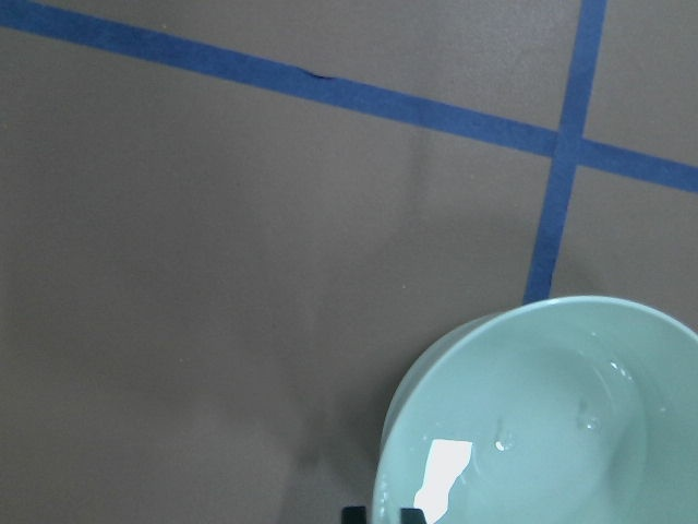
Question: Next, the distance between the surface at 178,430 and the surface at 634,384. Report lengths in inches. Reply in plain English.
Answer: 6 inches or so.

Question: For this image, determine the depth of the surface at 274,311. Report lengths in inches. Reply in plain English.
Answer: The camera is 7 inches from the surface at 274,311.

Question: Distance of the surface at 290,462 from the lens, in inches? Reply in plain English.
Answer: The depth is 7 inches.

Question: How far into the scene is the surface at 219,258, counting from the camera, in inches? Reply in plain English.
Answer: Roughly 7 inches.

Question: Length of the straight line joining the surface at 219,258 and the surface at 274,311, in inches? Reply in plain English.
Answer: About 1 inch apart.

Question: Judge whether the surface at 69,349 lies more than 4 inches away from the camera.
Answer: Yes.

